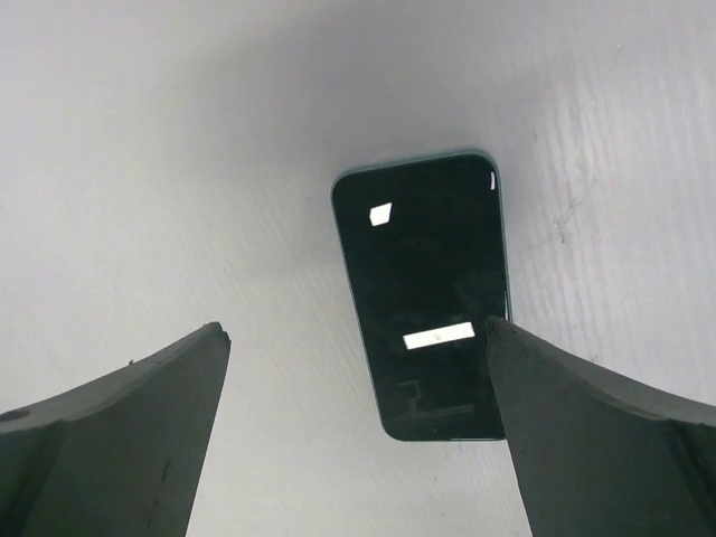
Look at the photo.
The span of the phone at pixel x=418, y=223 from edge to edge is 7.1 cm.
From where the picture was taken, the phone at pixel x=418, y=223 is about 18.8 cm away.
